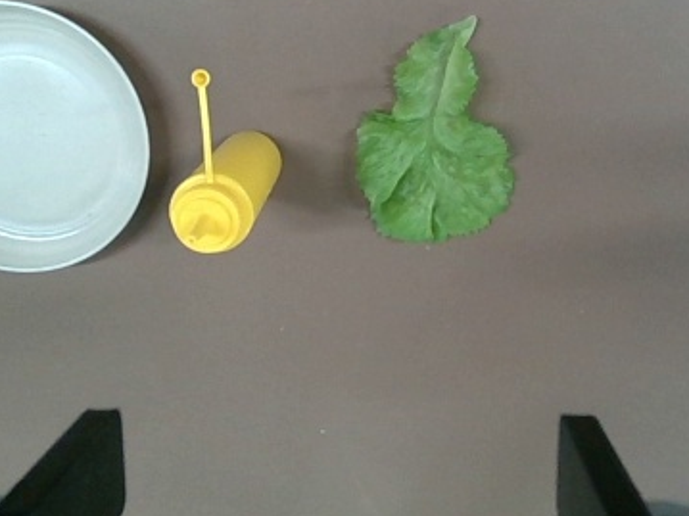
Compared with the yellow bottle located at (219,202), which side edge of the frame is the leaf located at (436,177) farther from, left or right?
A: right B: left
B: left
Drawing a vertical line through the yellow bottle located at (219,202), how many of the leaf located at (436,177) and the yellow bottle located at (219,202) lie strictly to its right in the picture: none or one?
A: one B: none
A: one
